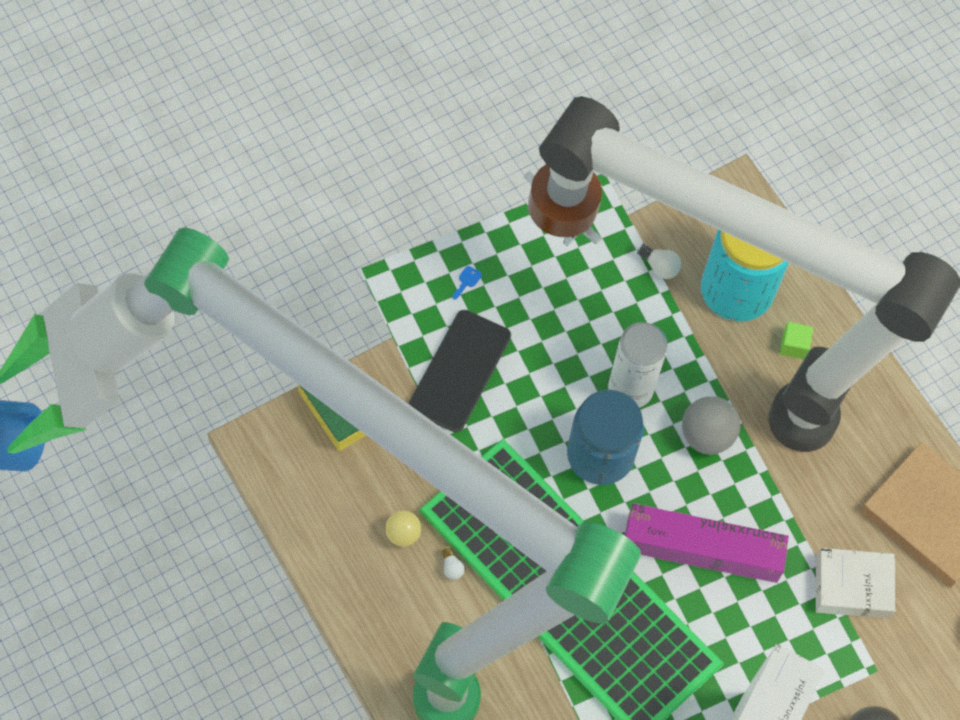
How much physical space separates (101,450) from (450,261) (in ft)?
2.71

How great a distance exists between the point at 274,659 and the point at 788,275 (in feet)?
3.16

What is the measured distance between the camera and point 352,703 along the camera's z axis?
2869 mm

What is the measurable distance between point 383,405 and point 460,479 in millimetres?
105

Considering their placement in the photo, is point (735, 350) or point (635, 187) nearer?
point (635, 187)

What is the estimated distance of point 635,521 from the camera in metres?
2.26

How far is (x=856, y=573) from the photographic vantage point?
7.409 ft

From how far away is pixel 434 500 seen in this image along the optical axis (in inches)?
90.06

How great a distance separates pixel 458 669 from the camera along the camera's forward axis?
1988 millimetres

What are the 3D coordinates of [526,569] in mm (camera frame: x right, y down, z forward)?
(52, 234, 2256)

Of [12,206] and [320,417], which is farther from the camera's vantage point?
[12,206]

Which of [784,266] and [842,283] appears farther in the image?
[784,266]

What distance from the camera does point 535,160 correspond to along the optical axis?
323.7cm

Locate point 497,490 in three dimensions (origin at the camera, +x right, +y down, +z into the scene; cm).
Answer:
(1.4, 10.7, 165.8)

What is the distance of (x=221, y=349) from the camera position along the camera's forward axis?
3.08m

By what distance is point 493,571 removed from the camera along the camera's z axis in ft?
7.39

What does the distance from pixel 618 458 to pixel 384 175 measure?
1.10m
